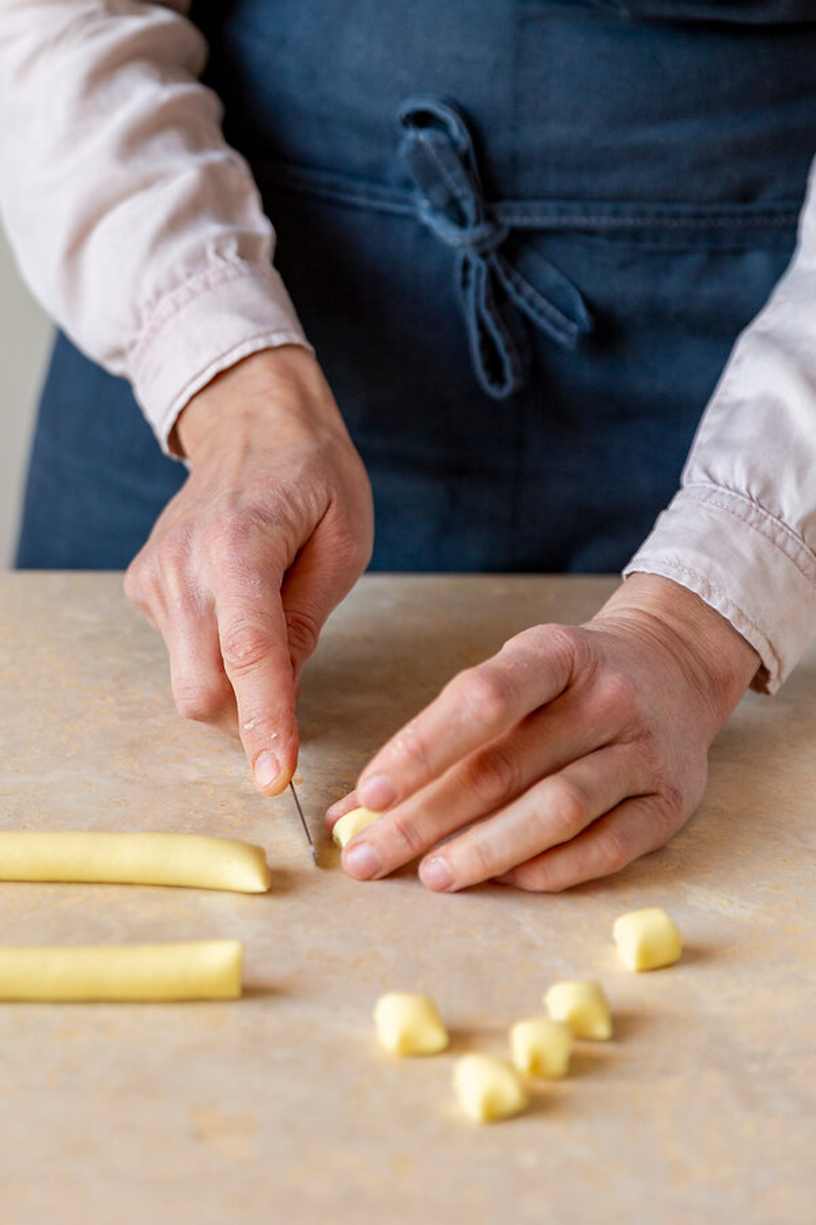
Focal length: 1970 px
For the small dough cube @ [488, 1088], the width is 2.3 cm.
In this photo, of the knife and the apron tie, the more distant one is the apron tie.
The maximum extent of the apron tie is roughly 16.8 cm.
